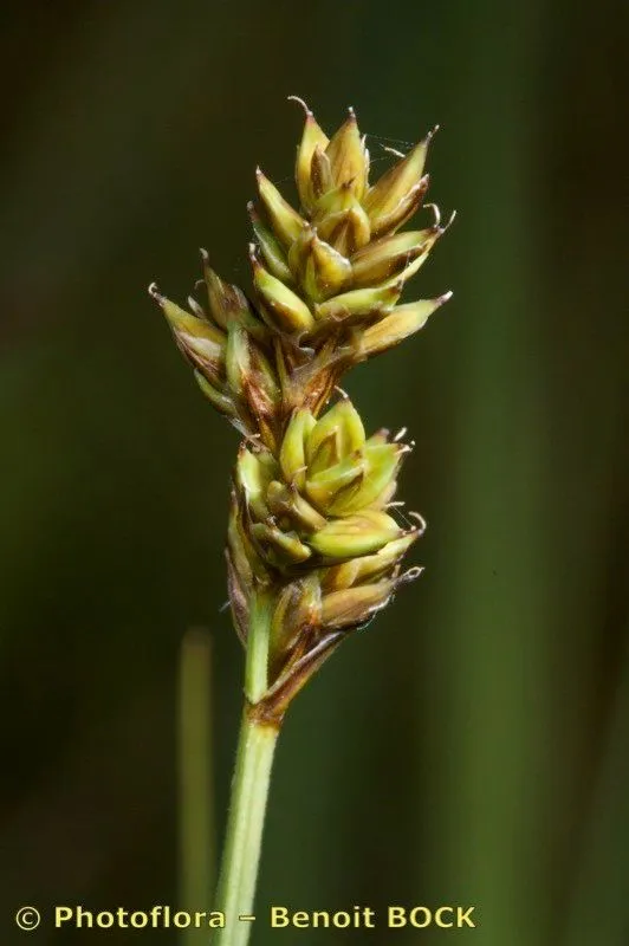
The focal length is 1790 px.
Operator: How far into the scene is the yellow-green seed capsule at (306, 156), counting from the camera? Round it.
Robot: About 6 cm
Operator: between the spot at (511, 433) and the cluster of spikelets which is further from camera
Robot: The spot at (511, 433)
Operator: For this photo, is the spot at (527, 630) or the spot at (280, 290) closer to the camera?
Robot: The spot at (280, 290)
